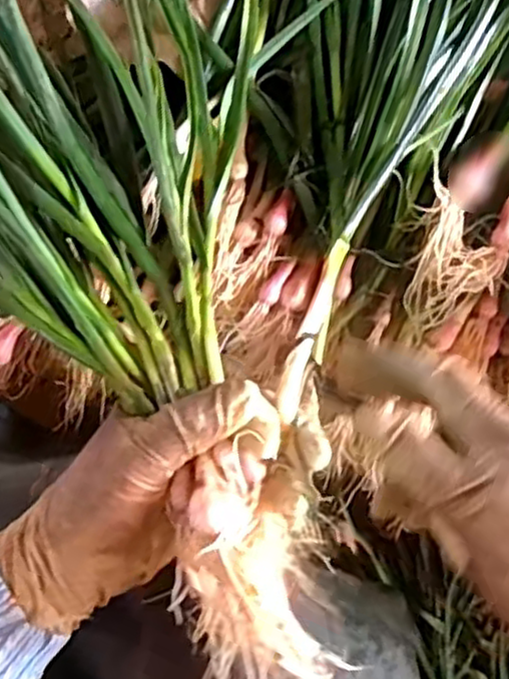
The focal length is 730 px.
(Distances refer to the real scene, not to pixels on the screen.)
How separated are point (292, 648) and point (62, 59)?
36.4 cm

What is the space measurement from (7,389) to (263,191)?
0.672ft

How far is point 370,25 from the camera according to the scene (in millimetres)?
412

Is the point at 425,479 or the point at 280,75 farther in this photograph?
the point at 280,75

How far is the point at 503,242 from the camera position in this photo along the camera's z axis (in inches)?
16.44

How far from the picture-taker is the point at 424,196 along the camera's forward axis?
0.43 m

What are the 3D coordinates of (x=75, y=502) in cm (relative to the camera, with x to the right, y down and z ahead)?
(-7.2, 6.5, 28.8)

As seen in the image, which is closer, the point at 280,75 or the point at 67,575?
the point at 67,575

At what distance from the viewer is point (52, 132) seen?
33.6 cm

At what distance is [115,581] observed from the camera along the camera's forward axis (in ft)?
0.99

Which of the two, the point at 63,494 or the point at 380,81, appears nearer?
the point at 63,494

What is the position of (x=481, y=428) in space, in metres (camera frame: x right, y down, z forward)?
(0.094, 0.037, 0.310)

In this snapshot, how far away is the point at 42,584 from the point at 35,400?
201 mm

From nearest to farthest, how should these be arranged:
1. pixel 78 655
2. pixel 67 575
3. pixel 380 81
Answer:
1. pixel 67 575
2. pixel 78 655
3. pixel 380 81

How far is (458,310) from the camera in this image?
0.43 meters

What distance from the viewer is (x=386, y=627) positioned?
0.48 m

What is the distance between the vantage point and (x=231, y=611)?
26.3cm

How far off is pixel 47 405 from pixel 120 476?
214 millimetres

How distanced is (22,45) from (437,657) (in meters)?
0.55

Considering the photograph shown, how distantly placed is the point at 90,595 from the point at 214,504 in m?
0.07

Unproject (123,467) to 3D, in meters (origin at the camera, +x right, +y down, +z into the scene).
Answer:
(-0.051, 0.050, 0.280)

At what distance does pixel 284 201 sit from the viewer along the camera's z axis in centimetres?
42.6

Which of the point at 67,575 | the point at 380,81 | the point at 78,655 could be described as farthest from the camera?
the point at 380,81
